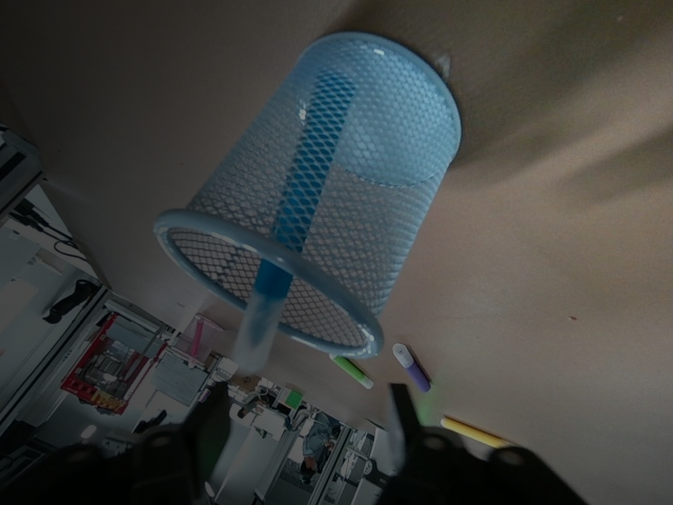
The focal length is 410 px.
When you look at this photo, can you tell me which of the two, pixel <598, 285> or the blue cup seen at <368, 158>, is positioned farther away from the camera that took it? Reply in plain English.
Measured from the camera, the farther of pixel <598, 285> and the blue cup seen at <368, 158> is pixel <598, 285>.

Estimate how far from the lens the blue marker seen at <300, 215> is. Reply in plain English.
The blue marker seen at <300, 215> sits 125 mm from the camera.

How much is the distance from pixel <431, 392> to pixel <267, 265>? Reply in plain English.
Between pixel <431, 392> and pixel <267, 265>, the distance is 502 mm.

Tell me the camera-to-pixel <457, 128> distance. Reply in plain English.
In this image, the depth of pixel <457, 128> is roughly 160 mm.

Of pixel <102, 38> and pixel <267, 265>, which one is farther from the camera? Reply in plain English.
Of pixel <267, 265> and pixel <102, 38>, the more remote from the camera is pixel <102, 38>.

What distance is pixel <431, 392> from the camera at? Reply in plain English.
Pixel <431, 392> is at a depth of 577 mm.

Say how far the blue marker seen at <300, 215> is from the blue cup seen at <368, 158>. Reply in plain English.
In the real scene, the blue marker seen at <300, 215> and the blue cup seen at <368, 158> are separated by 32 mm, point to point.

